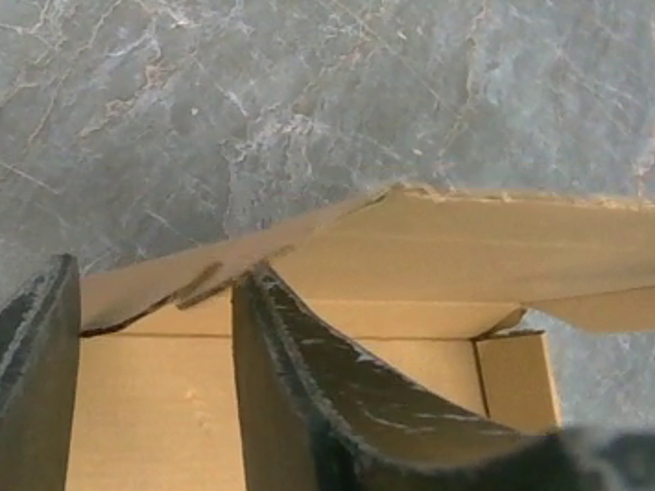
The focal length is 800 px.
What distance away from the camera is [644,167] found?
1.493ft

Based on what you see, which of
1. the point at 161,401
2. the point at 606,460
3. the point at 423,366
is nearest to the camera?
the point at 606,460

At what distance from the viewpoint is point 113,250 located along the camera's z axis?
0.277 meters

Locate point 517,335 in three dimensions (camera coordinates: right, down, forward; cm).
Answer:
(7.3, 3.5, 34.3)

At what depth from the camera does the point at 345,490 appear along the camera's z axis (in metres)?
0.064

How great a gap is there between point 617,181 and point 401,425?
38.9cm

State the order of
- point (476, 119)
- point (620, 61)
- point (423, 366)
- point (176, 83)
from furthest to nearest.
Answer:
point (620, 61)
point (476, 119)
point (423, 366)
point (176, 83)

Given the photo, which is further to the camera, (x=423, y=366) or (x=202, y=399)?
(x=423, y=366)

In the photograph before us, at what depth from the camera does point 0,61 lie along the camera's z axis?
0.875ft

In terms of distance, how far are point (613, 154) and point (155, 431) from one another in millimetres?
288

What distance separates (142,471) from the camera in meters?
0.268

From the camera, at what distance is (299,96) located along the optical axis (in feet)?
1.113

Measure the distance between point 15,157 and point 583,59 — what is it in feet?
1.026

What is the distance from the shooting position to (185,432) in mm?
279

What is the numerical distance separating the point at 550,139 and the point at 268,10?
0.162m

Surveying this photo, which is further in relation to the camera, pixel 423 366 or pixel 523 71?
pixel 523 71

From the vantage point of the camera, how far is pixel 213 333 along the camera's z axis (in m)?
0.292

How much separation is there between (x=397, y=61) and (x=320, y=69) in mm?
44

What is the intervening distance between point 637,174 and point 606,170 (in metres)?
0.023

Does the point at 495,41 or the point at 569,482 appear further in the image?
the point at 495,41

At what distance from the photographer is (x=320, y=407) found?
0.083m

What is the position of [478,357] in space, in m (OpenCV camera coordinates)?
(0.059, 0.045, 0.352)

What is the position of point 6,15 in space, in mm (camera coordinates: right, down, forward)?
(-117, -84, 271)
